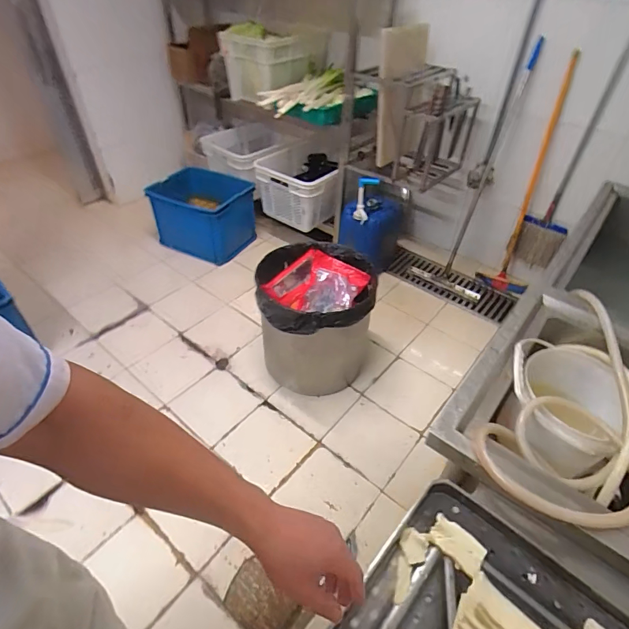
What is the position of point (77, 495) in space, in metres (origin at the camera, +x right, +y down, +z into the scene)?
(-0.814, 0.620, 1.365)

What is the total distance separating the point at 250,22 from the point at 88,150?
1331 mm

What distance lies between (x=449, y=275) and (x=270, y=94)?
1.35m

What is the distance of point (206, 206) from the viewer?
2238 millimetres

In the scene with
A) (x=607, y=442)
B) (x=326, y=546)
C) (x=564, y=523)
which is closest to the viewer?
(x=326, y=546)

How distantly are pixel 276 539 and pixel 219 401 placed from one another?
51.78 inches

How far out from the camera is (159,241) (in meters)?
2.31

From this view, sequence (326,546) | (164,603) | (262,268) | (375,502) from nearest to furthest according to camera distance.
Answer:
(326,546) → (164,603) → (375,502) → (262,268)

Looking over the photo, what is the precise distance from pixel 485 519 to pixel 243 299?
157.8 centimetres

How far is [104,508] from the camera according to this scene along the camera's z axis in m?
1.36

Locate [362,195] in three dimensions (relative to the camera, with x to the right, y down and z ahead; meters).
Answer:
(0.247, -0.618, 2.063)

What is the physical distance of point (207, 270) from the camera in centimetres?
221.4

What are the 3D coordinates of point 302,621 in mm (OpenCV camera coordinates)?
(-35, 897, 1164)

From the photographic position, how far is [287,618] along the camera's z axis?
1173mm

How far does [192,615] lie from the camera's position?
3.725 feet

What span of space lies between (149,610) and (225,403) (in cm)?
72.2

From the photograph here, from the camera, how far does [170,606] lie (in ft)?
3.78

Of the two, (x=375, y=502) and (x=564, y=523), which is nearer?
(x=564, y=523)

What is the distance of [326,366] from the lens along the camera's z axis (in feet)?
5.16

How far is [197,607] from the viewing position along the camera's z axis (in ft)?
3.78

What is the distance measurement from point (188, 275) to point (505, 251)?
69.83 inches

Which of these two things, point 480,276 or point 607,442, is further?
point 480,276

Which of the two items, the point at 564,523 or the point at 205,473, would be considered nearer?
the point at 205,473
